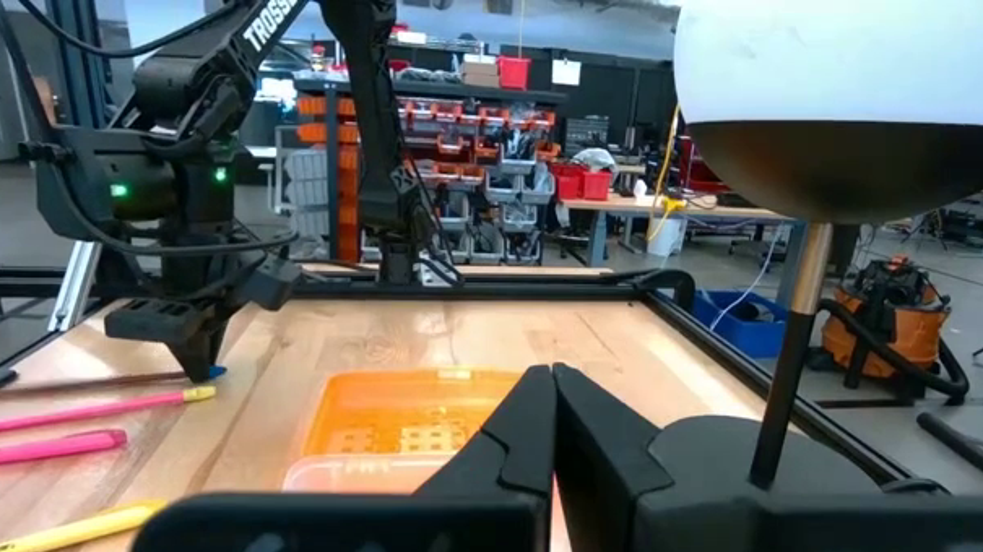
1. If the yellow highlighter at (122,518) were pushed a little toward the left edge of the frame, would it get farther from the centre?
Yes.
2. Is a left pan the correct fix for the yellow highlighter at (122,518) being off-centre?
Yes.
